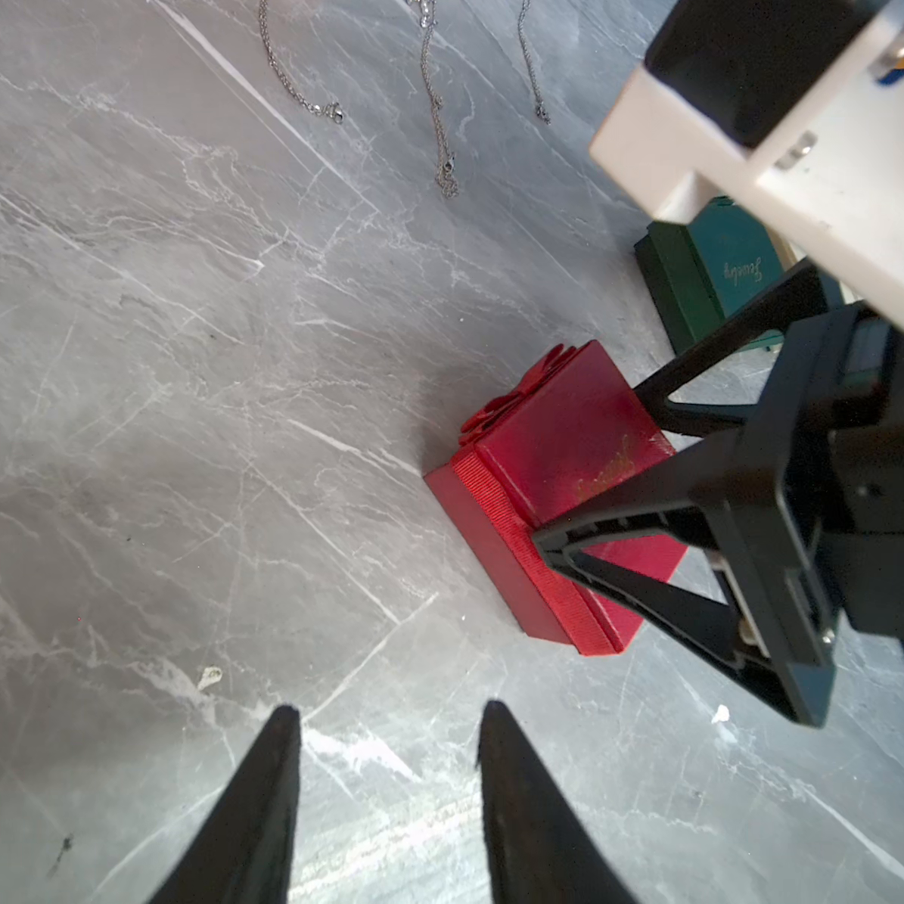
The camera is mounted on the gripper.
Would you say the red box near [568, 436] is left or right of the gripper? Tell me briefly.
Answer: Right, that's it.
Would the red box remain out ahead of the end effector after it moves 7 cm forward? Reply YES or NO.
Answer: YES
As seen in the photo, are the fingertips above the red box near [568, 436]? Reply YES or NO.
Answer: NO.
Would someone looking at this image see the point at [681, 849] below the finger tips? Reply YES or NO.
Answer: YES.
